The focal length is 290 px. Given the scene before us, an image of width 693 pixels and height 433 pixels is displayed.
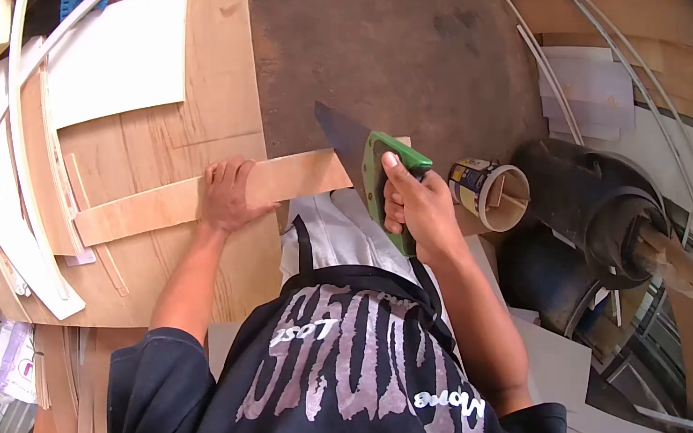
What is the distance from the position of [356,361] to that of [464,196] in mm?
1285

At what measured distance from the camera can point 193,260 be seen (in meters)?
0.389

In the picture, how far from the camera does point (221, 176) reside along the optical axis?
0.469m

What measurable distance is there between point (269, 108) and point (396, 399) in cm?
131.2

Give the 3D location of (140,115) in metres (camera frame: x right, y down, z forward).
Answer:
(-0.396, -0.204, 0.430)

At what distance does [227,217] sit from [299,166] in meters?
0.166

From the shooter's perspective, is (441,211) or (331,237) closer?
(441,211)

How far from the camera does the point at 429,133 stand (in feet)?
4.432

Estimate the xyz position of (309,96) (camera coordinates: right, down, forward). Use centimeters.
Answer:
(-15.2, -53.4, 119.4)

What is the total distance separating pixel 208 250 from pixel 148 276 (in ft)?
0.885

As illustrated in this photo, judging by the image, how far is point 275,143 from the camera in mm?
1266

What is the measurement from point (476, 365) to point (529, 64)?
184.2 cm

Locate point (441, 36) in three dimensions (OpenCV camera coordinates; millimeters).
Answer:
(513, -907, 1204)

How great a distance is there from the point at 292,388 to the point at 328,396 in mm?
31

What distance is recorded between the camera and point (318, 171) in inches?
21.83

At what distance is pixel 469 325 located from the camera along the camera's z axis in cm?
31.2

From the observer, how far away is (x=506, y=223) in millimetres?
1239

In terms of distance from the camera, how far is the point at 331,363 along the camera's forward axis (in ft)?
0.744

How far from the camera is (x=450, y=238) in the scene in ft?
0.962
